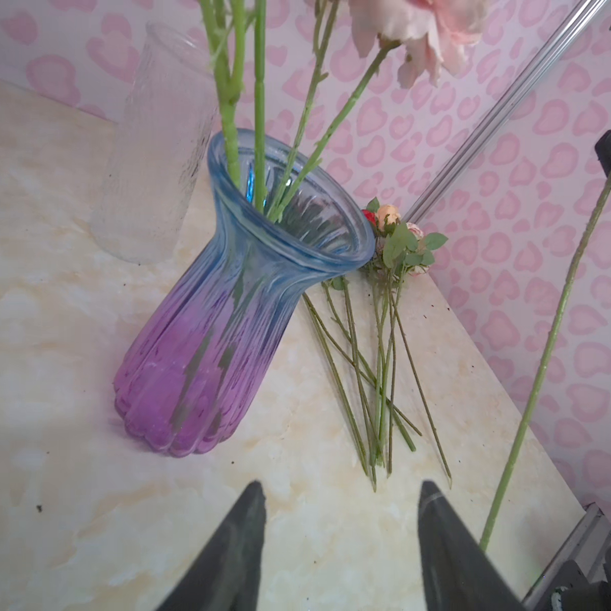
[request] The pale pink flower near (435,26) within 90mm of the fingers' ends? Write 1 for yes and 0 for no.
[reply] 0
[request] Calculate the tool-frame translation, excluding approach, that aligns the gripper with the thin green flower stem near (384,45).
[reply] right by 25mm, up by 120mm
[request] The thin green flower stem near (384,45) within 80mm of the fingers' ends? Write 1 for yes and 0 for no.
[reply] 0
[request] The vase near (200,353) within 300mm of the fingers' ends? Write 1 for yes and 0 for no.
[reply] 1
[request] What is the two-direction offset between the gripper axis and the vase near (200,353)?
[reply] left by 85mm, down by 35mm
